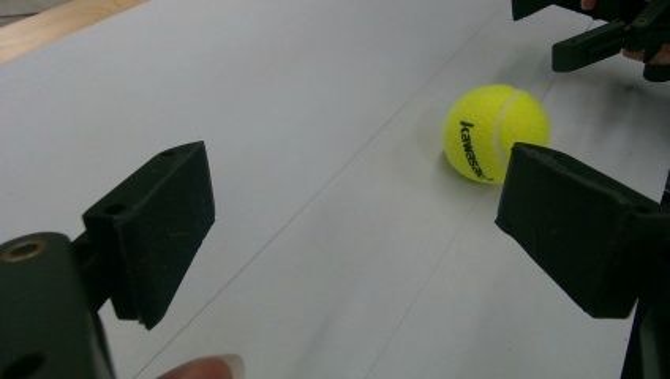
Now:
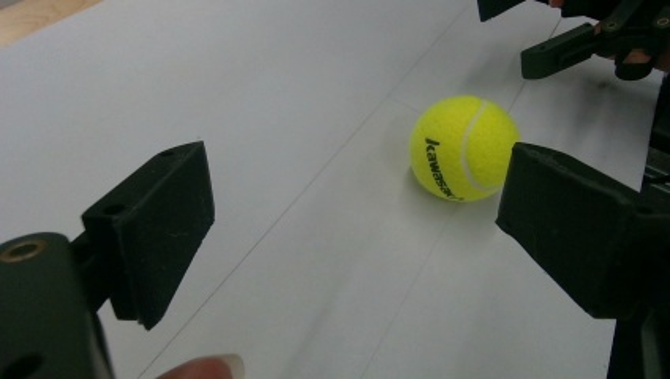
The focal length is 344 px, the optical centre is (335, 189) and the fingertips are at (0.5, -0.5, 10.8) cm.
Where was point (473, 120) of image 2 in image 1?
[506, 105]
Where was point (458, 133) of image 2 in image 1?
[492, 116]
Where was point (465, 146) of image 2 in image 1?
[498, 127]
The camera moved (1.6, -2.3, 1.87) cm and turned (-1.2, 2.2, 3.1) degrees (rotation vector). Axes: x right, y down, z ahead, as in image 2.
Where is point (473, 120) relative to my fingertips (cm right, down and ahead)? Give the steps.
In image 1: (506, 105)
Lens distortion: small
With the camera's turn undone = (506, 105) rotated by (1.2, -2.2, -3.1) degrees = (486, 90)
Parallax in y = 90 - 120 = -30 px
Pixels from centre = 90 - 189 = -99 px
Depth = (focal length · move down - pixels from centre · move ahead) / parallax = (344 · (-2.3) - (-99) · 1.87) / (-30) = (-791.2 - (-185.13)) / (-30) = -606.07 / (-30) = 20.2 cm
Right of the camera = (x - centre x) · depth / focal length = (473 - 335) · 20.2 / 344 = 8.1 cm
Down from the camera = (y - centre y) · depth / focal length = (120 - 189) · 20.2 / 344 = -4.1 cm
From the fingertips = (right, down, depth) - fingertips = (8.1, -4.1, 20.2) - (0.5, -0.5, 10.8) = (7.6, -3.6, 9.4) cm
Between the fingers? no
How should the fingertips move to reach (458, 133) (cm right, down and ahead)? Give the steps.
In image 1: (492, 116)
Lens distortion: small
With the camera's turn undone = (492, 116) rotated by (1.2, -2.2, -3.1) degrees = (473, 102)
Parallax in y = 102 - 133 = -31 px
Pixels from centre = 102 - 189 = -87 px
Depth = (focal length · move down - pixels from centre · move ahead) / parallax = (344 · (-2.3) - (-87) · 1.87) / (-31) = (-791.2 - (-162.69)) / (-31) = -628.51 / (-31) = 20.3 cm
Right of the camera = (x - centre x) · depth / focal length = (458 - 335) · 20.3 / 344 = 7.3 cm
Down from the camera = (y - centre y) · depth / focal length = (133 - 189) · 20.3 / 344 = -3.3 cm
From the fingertips = (right, down, depth) - fingertips = (7.3, -3.3, 20.3) - (0.5, -0.5, 10.8) = (6.8, -2.8, 9.5) cm
Between the fingers? no
